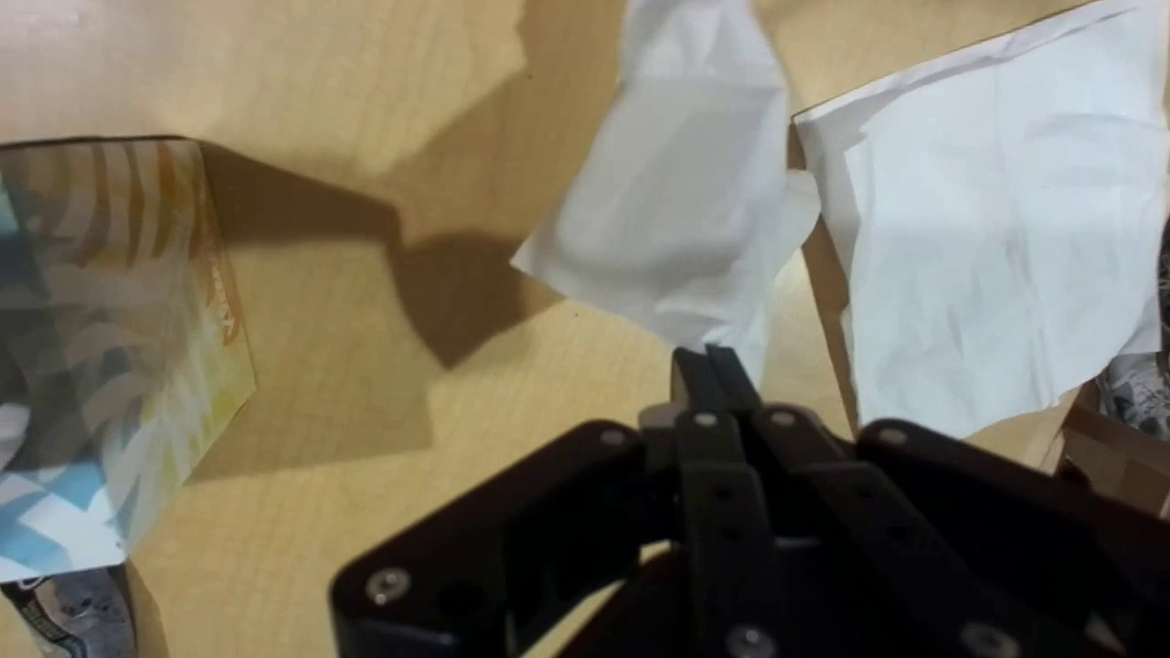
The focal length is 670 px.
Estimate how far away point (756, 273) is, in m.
0.158
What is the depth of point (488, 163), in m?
0.298
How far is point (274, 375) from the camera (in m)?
0.307
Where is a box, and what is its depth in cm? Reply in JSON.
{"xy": [120, 304], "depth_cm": 19.3}
